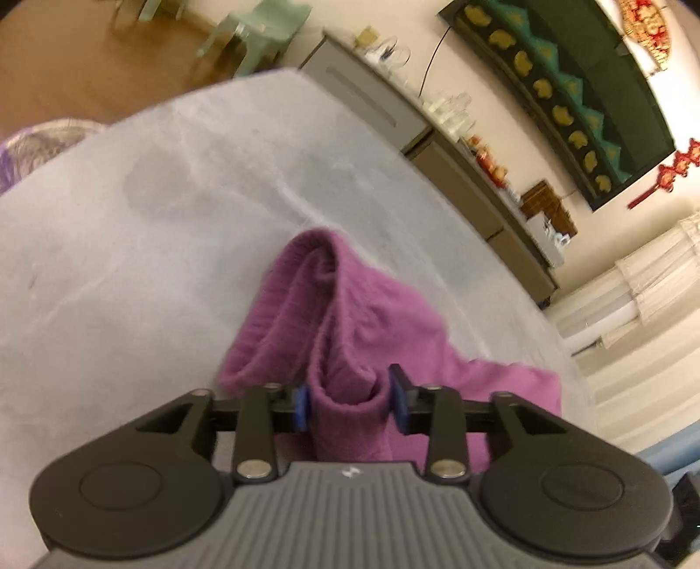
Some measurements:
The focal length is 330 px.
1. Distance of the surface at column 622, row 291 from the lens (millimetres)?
Depth: 1540 millimetres.
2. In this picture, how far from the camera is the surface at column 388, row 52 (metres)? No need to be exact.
Estimated at 1.17 metres.
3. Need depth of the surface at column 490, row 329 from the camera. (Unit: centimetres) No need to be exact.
That's 41 centimetres.
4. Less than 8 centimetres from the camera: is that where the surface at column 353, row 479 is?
Yes
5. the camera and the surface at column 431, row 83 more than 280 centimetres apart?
No
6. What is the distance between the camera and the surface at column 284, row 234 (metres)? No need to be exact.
Somewhere near 0.23 metres.
